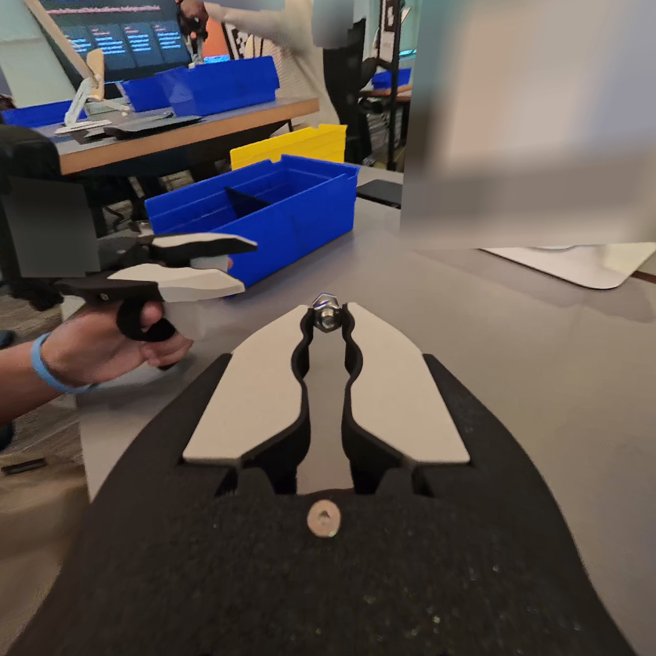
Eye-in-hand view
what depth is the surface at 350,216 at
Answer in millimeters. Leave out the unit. 483
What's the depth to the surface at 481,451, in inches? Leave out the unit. 2.5
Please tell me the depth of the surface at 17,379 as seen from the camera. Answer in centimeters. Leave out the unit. 24.4
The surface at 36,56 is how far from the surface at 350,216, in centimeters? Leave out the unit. 466.0
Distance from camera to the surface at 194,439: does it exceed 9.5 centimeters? Nope.
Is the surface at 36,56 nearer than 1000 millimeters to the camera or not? Nope.
